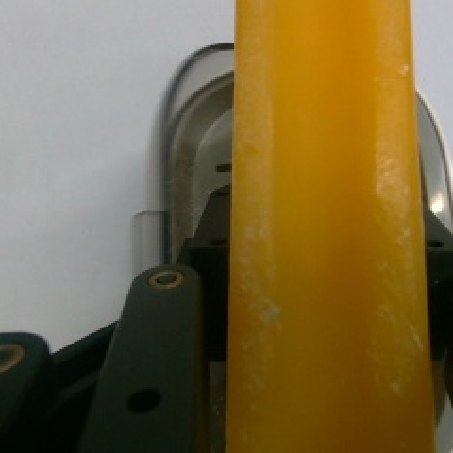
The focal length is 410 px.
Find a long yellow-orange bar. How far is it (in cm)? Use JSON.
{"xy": [331, 389], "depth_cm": 6.9}
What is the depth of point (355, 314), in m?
0.07
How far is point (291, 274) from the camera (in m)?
0.07
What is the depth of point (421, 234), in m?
0.07
